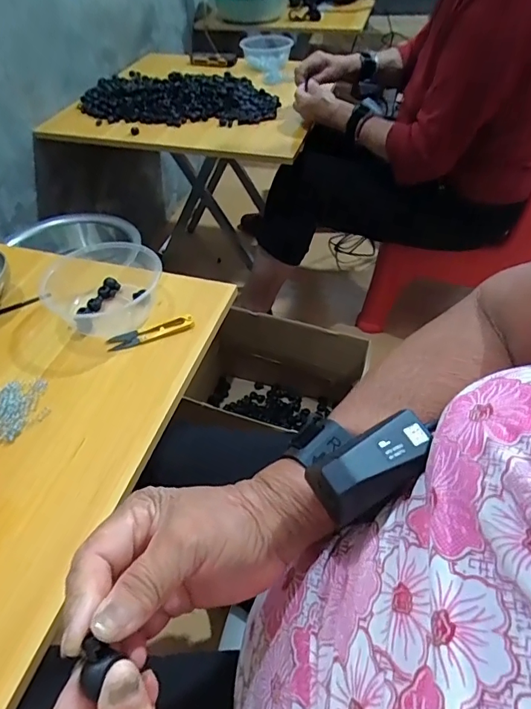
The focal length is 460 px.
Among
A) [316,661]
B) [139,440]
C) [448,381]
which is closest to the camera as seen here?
[316,661]

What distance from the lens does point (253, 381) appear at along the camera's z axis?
1129 millimetres

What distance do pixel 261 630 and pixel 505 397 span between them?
0.681ft

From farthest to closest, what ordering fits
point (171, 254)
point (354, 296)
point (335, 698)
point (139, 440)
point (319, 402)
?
1. point (171, 254)
2. point (354, 296)
3. point (319, 402)
4. point (139, 440)
5. point (335, 698)

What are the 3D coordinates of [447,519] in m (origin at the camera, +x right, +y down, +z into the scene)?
(0.078, 0.071, 0.199)

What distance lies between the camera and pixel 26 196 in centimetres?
101.4

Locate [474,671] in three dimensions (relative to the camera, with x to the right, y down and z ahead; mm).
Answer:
(74, 113, 165)

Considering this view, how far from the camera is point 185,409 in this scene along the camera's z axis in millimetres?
786

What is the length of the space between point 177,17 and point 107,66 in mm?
386

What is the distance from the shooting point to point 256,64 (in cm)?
111.8

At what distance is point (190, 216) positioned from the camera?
148.1 cm

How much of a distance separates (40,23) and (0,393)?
83.9cm

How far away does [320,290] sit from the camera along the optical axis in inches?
55.95

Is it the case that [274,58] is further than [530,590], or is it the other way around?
[274,58]

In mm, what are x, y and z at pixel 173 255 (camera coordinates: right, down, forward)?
(-324, -349, 1628)

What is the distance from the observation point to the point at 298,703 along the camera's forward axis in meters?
0.238

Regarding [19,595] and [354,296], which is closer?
[19,595]

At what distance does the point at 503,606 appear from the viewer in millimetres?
172

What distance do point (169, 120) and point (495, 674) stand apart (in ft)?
3.472

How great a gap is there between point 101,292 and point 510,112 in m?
0.804

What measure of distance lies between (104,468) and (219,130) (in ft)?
2.578

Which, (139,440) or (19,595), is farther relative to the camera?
(139,440)

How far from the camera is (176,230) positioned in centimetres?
158.9
